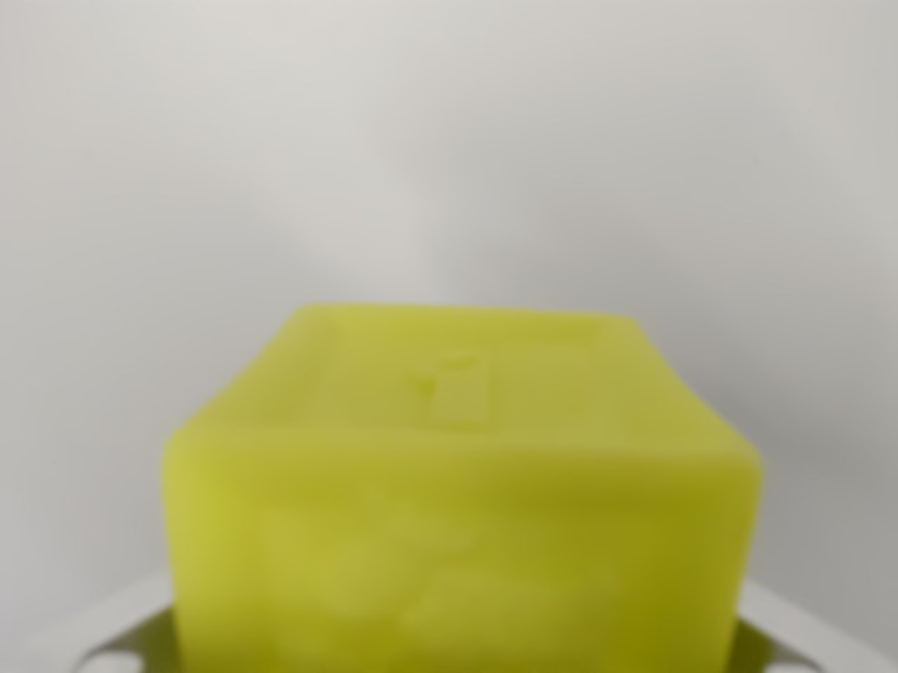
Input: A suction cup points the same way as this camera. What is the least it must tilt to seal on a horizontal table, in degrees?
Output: 16
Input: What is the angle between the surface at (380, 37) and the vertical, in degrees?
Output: 90
